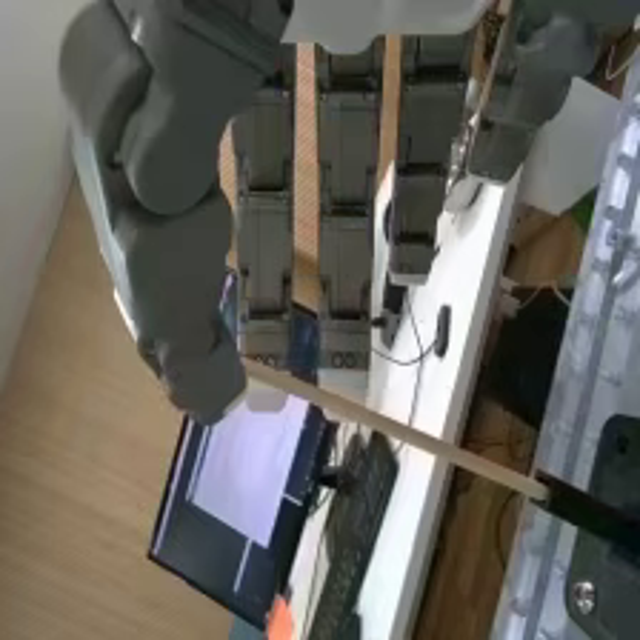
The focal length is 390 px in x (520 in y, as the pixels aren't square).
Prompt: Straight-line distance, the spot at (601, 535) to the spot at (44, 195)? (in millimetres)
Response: Around 2748 mm.

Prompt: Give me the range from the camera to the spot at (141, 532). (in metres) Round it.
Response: Around 2.41 m.

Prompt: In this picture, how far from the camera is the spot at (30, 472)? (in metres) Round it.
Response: Around 2.38 m.

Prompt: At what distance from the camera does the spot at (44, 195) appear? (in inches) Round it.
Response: Around 87 in.

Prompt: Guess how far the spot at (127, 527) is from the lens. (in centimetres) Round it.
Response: Around 241 cm.

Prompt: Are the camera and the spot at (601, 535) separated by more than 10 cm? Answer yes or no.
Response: Yes.

